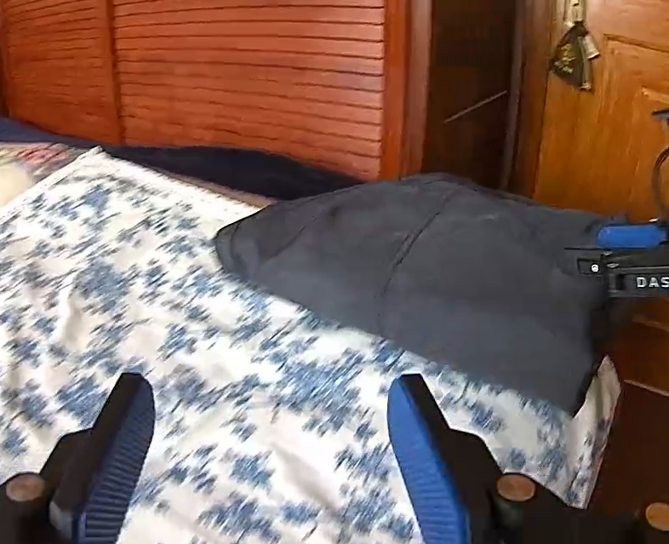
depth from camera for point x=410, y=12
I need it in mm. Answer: 638 mm.
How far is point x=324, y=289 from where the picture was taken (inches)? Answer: 18.3 in.
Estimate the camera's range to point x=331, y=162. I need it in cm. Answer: 82.4 cm.
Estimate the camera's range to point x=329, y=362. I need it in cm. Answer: 45.1 cm.
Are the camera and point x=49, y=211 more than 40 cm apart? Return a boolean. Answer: True
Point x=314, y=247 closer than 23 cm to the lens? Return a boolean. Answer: False
